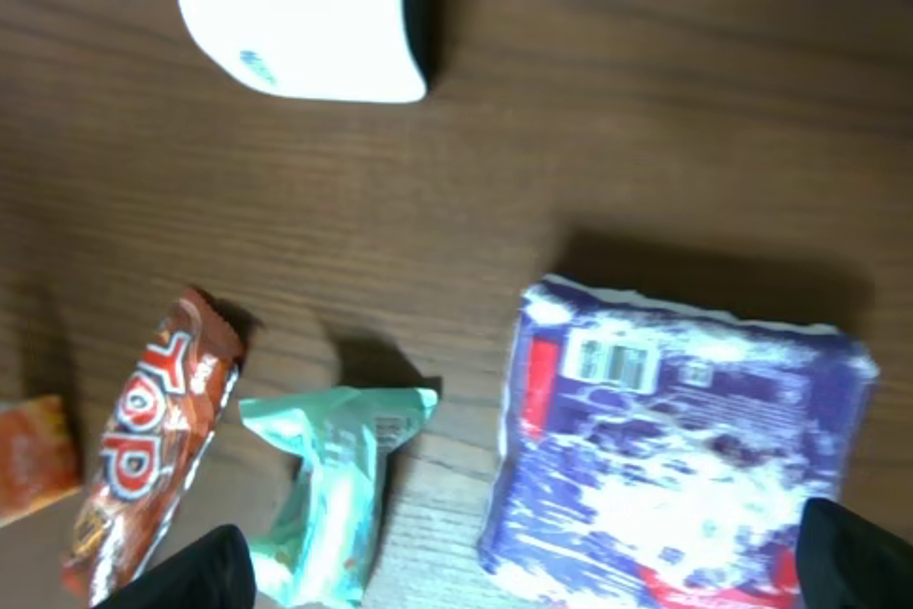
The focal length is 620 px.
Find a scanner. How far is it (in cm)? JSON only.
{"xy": [303, 46], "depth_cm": 22.4}
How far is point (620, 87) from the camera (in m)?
0.268
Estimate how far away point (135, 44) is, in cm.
29.7
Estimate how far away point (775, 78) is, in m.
0.258
